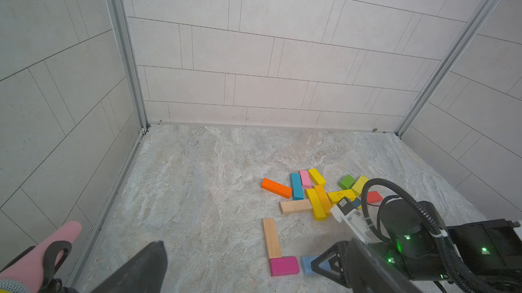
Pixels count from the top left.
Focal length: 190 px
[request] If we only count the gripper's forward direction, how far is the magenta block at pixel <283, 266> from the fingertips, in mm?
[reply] around 184 millimeters
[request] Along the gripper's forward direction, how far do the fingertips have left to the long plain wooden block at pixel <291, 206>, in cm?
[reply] around 32 centimeters
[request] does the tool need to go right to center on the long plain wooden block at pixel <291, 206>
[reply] yes
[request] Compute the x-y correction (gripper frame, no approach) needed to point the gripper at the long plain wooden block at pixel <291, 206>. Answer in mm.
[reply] right: 90 millimeters, down: 294 millimeters
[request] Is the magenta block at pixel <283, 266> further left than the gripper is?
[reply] no
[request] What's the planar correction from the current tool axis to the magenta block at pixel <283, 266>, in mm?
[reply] right: 54 millimeters, down: 313 millimeters
